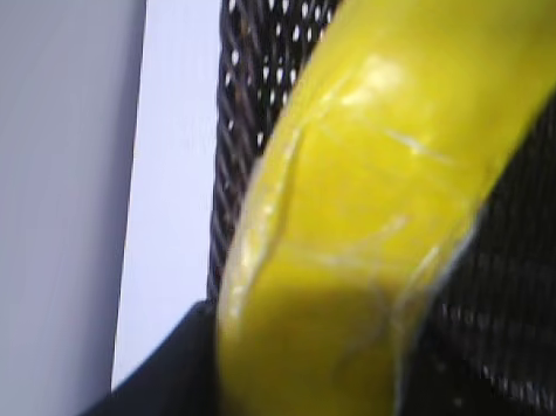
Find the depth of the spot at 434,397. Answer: About 0.084 m.
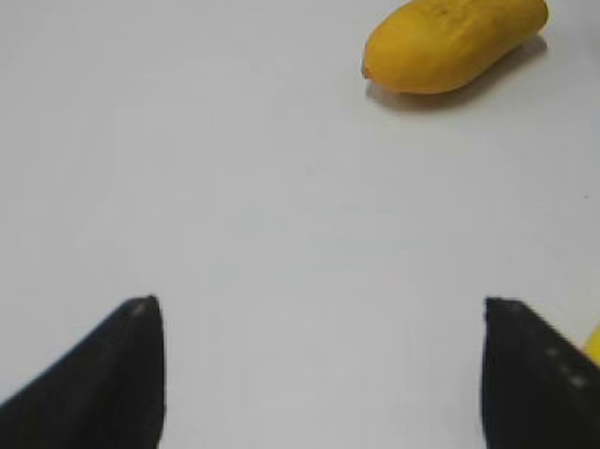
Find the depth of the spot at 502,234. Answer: About 0.375 m.
